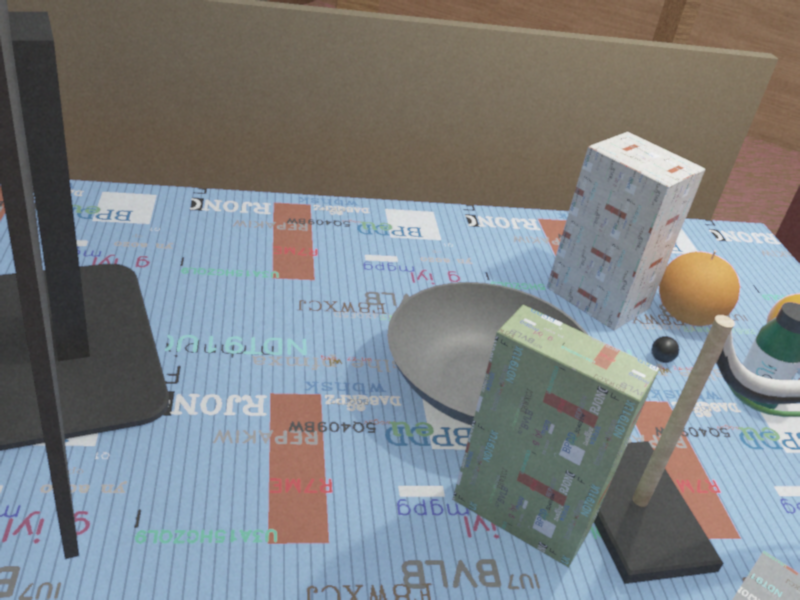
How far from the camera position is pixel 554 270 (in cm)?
86.5

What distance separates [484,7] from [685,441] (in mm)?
3541

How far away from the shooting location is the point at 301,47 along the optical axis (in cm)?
99.6

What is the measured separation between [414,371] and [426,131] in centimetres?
46.4

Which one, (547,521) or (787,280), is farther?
(787,280)

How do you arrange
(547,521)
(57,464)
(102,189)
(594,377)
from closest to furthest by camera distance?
(57,464) < (594,377) < (547,521) < (102,189)

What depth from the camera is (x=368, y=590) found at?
21.79 inches

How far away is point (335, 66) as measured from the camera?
101.6 cm

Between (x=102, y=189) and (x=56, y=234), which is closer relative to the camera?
(x=56, y=234)

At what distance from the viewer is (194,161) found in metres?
1.071

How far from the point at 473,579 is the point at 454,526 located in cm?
4.6

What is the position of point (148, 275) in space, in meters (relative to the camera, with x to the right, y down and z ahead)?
(-0.248, -0.024, 0.803)

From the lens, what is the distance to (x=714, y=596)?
589mm

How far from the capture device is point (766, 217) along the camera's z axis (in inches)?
117.46

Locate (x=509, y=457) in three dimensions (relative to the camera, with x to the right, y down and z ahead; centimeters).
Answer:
(7.7, 11.1, 57.3)

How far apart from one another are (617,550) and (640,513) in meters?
0.043

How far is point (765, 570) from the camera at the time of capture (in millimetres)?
587
